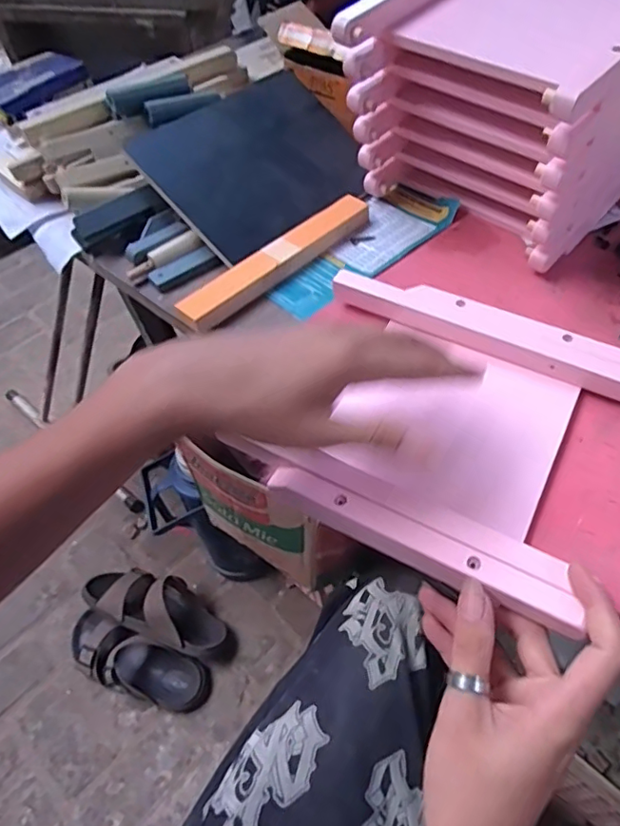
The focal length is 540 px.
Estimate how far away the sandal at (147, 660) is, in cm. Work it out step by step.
Edge pixels: (72, 633), (206, 700)
Actual size ≈ 26.3 cm
Size in the image = √((206 − 72)² + (700 − 633)²) = 150 px
Depth = focal length × actual size / size in the image = 540 × 26.3 / 150 = 94.7 cm
